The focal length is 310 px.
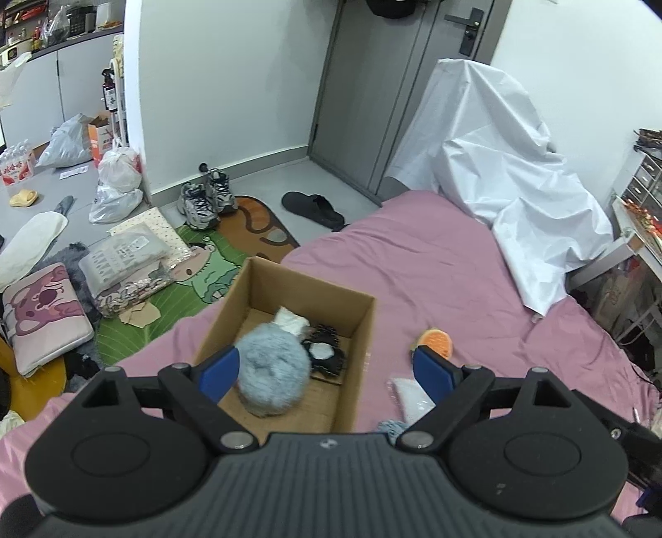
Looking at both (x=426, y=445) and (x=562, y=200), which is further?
(x=562, y=200)

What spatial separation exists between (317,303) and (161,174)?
1122 millimetres

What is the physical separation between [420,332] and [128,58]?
1308 millimetres

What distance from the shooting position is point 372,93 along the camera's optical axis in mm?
1239

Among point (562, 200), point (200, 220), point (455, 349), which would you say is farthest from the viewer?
point (200, 220)

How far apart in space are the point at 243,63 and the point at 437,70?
82.1 centimetres

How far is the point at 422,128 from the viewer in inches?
30.22

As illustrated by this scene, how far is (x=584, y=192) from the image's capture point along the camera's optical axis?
593 mm

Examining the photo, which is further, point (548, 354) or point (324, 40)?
point (324, 40)

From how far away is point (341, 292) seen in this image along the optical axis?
350 millimetres

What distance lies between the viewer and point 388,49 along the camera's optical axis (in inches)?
41.83

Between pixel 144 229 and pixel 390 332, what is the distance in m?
1.030

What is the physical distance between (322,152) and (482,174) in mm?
1127

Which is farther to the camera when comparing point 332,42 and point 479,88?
point 332,42

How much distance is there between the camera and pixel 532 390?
72 mm

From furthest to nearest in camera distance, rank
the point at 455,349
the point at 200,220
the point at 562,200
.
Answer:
the point at 200,220 > the point at 562,200 > the point at 455,349

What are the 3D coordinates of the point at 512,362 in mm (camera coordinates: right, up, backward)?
(299, -140, -421)

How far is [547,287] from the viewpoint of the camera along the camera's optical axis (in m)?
0.532

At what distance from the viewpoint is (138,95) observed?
81.8 centimetres

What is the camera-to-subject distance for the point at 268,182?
1.455 meters

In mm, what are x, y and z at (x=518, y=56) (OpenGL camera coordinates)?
(676, 779, -720)

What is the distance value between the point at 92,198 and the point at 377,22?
5.106 feet

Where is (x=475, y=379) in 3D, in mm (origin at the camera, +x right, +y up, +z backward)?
(46, -32, -85)
